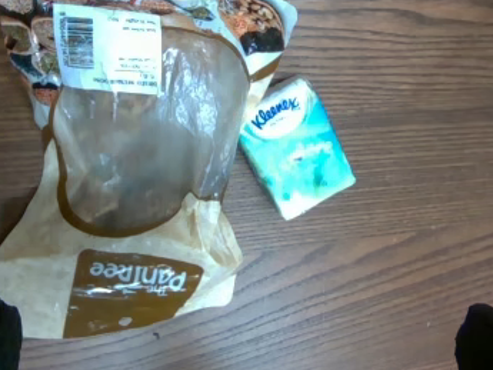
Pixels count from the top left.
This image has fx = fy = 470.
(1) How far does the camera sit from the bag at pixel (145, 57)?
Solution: Approx. 0.222 m.
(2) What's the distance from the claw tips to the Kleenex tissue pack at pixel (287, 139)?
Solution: Approx. 0.187 m.
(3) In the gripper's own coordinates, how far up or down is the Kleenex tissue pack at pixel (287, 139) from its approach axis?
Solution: Down 0.037 m.
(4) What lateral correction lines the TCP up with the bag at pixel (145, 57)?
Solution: Left 0.043 m.
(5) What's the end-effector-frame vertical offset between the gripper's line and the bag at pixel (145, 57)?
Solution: Up 0.018 m.
